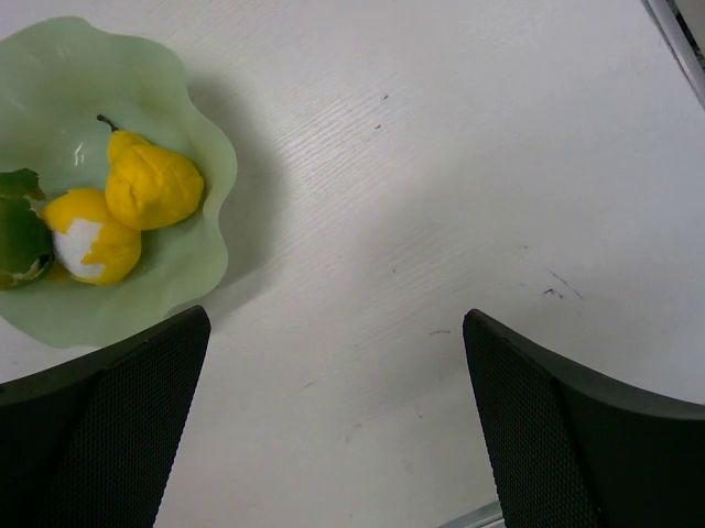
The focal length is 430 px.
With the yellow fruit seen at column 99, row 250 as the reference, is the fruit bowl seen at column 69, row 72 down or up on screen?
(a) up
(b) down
a
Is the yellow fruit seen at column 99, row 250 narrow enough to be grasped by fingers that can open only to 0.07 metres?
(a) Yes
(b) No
a
